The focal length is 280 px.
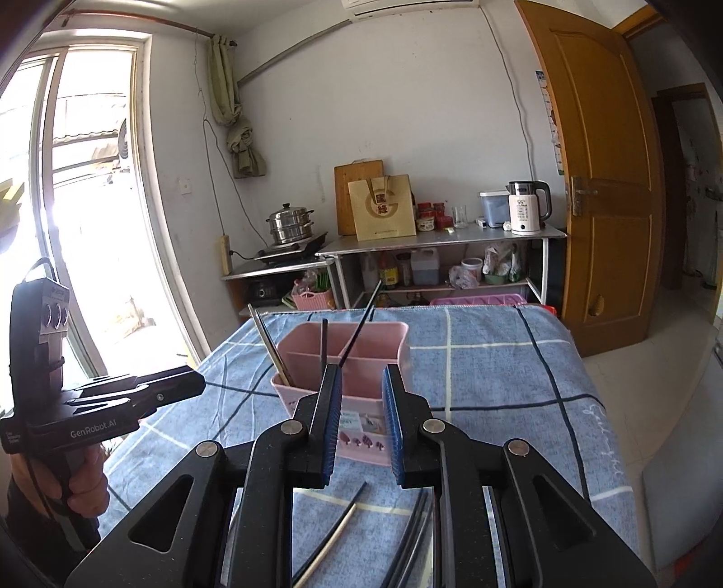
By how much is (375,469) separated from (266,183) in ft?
6.187

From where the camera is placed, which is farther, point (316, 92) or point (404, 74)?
point (316, 92)

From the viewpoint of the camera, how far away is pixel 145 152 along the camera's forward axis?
3.248ft

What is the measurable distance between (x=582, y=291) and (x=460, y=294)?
2.305 ft

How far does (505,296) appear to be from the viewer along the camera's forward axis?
1392mm

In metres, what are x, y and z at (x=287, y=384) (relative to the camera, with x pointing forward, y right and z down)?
(0.317, -0.087, 0.097)

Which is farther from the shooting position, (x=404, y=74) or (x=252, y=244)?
(x=252, y=244)

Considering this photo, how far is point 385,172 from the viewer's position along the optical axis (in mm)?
1518

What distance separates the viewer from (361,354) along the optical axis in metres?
0.338

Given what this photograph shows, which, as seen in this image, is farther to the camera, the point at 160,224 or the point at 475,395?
the point at 160,224

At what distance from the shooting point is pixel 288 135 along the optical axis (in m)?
1.549

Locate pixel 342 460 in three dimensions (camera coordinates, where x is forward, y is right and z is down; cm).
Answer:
(30.2, -2.1, 19.2)

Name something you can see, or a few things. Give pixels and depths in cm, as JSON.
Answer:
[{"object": "caddy", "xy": [362, 416], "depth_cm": 26.3}]

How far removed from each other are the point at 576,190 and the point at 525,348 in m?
0.996

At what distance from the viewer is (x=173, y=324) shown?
140.0 centimetres

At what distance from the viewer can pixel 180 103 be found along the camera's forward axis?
1.047m

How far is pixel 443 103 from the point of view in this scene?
4.079 ft

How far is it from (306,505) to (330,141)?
1.774 meters
